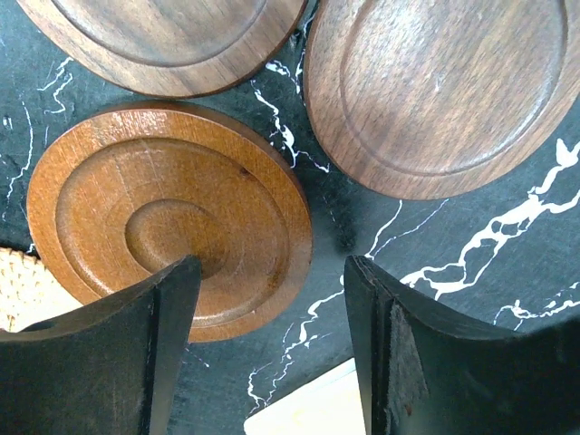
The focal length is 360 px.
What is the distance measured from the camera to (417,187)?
131 millimetres

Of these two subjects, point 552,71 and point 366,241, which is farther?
point 366,241

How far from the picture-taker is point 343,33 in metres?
0.104

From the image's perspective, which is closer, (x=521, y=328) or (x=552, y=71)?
(x=552, y=71)

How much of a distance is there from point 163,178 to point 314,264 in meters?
0.073

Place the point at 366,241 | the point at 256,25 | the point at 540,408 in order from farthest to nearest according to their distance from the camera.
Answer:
the point at 366,241 → the point at 256,25 → the point at 540,408

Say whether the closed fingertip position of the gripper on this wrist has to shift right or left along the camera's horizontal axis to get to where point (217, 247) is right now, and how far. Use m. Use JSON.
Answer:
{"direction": "left", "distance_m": 0.022}

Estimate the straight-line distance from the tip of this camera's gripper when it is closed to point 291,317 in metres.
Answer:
0.042

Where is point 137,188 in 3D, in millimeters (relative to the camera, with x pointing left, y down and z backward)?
(56, -12, -130)

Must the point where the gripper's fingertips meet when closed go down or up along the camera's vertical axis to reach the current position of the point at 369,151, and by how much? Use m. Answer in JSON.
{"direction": "up", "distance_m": 0.041}

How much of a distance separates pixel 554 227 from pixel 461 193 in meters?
0.053

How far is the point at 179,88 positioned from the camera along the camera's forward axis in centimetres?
11.2

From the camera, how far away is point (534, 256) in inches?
6.22

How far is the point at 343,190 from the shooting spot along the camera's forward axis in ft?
0.459

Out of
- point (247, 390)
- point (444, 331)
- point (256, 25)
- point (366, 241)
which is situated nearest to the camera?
point (444, 331)

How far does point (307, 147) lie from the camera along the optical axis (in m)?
0.130

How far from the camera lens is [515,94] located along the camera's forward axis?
11.4 centimetres

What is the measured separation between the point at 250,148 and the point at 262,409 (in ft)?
0.564

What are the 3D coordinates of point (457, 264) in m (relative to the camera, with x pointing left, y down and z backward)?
(-0.075, 0.020, -0.160)

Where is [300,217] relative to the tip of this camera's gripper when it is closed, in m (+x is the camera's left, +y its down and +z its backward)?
(-0.012, -0.018, 0.016)

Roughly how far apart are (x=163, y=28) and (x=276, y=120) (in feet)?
0.145

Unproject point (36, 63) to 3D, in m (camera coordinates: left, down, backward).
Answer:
(0.082, -0.051, -0.114)

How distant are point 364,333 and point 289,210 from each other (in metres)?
0.050

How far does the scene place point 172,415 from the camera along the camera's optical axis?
22.1cm

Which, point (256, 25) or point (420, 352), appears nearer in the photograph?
point (420, 352)

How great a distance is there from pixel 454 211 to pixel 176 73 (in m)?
0.116

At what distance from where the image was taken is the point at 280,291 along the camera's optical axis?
0.504 ft
